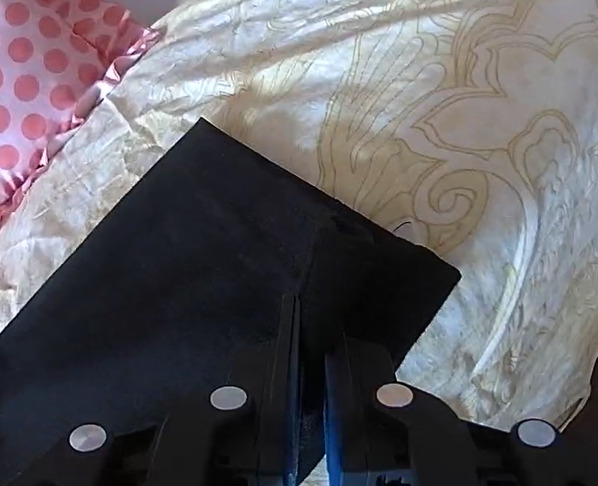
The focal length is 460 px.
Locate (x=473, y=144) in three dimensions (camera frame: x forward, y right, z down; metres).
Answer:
(0.136, 0.056, -0.031)

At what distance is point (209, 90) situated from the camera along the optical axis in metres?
0.27

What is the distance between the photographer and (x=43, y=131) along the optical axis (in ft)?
1.33

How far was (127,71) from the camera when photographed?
0.41 m

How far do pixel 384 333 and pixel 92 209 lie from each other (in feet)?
0.75

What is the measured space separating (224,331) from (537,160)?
116 mm

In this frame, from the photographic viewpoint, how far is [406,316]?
0.11 metres

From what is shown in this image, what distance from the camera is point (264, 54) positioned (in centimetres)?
25.7

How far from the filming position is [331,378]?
0.09 metres

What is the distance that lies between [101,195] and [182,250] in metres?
0.13

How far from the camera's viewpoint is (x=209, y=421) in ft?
0.24

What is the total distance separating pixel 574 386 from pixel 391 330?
0.23 metres

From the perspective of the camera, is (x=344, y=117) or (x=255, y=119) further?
(x=255, y=119)

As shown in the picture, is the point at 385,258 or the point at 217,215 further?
the point at 217,215

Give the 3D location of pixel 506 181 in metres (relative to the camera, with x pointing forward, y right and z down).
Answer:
(0.124, 0.061, -0.017)

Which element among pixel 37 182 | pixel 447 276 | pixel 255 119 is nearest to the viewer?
pixel 447 276

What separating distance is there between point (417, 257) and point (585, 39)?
0.359ft

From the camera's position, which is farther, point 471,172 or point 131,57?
point 131,57

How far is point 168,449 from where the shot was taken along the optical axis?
2.63 inches

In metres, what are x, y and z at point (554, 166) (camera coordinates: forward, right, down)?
(0.124, 0.079, -0.022)

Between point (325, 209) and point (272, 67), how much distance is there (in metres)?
0.12

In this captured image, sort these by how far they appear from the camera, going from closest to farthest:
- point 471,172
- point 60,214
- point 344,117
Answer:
point 471,172 → point 344,117 → point 60,214

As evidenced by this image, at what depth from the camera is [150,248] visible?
194 mm
